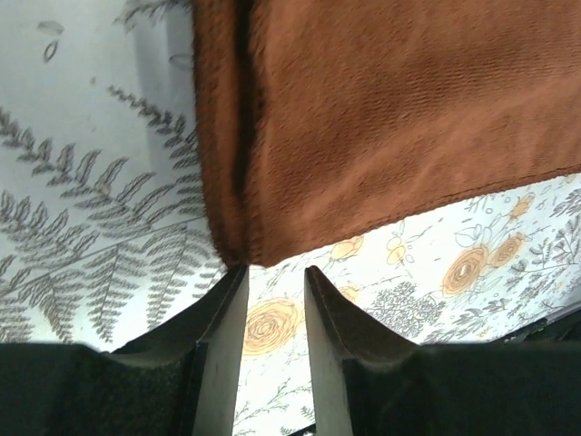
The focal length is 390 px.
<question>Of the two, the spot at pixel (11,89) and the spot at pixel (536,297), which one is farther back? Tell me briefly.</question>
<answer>The spot at pixel (536,297) sits farther back.</answer>
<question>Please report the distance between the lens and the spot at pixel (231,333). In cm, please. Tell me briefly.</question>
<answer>About 10.0 centimeters from the camera.</answer>
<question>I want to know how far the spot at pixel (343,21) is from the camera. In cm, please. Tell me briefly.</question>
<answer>It's 11.7 centimeters away.</answer>
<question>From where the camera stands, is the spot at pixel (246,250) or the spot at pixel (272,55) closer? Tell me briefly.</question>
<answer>It's the spot at pixel (272,55).</answer>
